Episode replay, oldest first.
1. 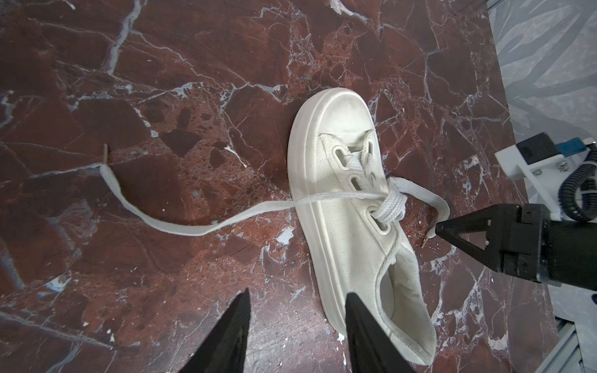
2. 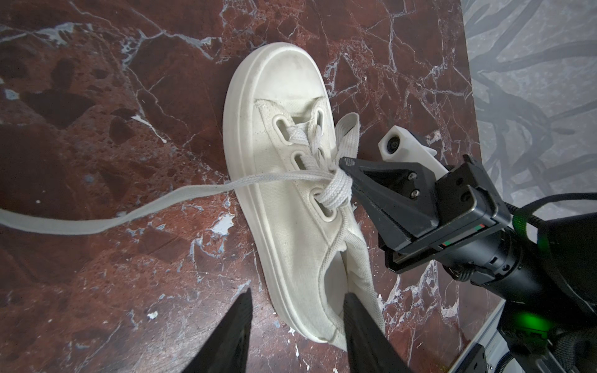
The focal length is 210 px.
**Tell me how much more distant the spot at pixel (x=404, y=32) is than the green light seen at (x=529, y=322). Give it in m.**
0.162 meters.

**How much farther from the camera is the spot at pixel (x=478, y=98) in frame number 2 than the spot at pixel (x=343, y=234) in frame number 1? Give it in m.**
0.324 meters.

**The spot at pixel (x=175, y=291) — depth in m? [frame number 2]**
0.166 meters.

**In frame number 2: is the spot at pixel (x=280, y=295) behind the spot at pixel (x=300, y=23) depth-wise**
No.

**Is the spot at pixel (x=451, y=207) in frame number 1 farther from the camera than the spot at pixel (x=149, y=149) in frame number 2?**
Yes.

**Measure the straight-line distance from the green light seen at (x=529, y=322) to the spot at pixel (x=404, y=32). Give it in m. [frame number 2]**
0.376 meters.

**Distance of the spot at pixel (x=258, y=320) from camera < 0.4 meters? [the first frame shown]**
Yes.

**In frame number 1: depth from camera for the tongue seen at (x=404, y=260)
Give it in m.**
0.183 meters.

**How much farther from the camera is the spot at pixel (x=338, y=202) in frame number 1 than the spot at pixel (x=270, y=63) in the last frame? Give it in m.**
0.028 meters.

